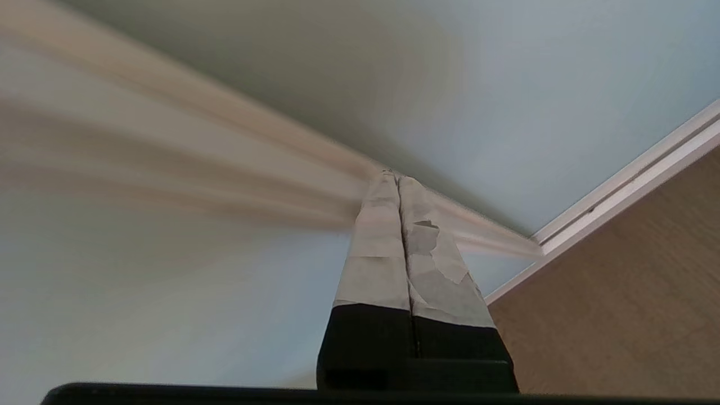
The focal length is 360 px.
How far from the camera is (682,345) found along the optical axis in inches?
26.15

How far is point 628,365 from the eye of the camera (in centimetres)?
69.0

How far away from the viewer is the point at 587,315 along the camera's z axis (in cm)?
73.1

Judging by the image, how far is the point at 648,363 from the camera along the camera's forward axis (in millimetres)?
679

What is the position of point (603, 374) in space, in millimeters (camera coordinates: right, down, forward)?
(473, 333, 703)

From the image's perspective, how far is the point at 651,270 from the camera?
70.1 centimetres

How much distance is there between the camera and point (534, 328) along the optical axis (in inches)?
30.26

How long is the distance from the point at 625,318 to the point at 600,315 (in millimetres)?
41

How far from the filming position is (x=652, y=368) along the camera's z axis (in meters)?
0.675

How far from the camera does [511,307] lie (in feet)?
2.608

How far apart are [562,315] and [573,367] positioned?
10.1cm

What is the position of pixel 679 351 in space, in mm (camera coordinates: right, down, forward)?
(587, 271, 664)

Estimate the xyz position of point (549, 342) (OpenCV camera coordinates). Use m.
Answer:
(0.392, 0.288, 0.750)

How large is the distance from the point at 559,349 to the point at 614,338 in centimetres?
10.1

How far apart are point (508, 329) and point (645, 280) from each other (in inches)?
10.99

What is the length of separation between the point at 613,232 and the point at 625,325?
7.20 inches

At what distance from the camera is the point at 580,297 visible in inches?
29.19
